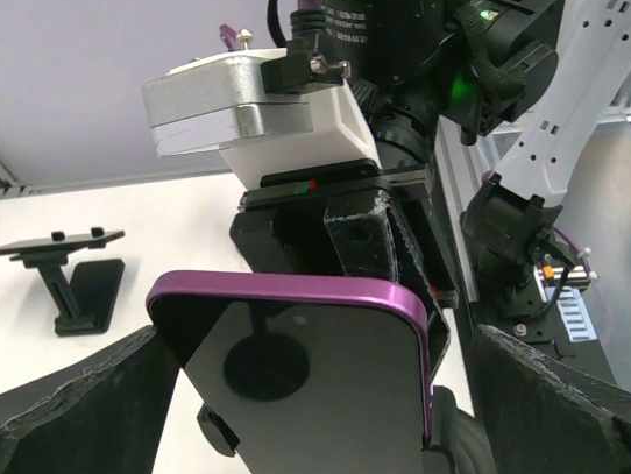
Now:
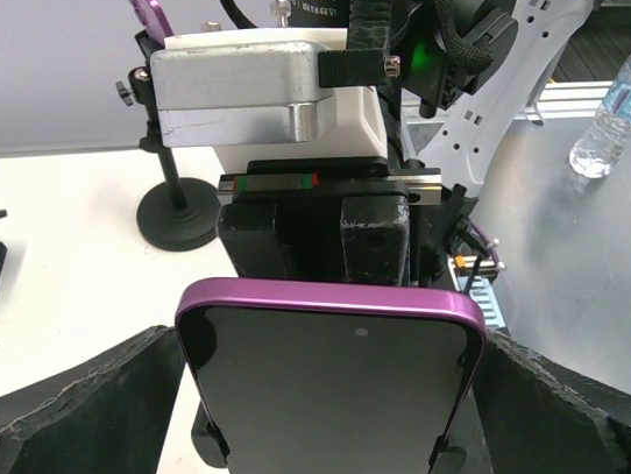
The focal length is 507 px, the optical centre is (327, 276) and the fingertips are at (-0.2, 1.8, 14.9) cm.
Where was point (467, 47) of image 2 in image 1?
[500, 74]
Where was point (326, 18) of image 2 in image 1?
[356, 44]
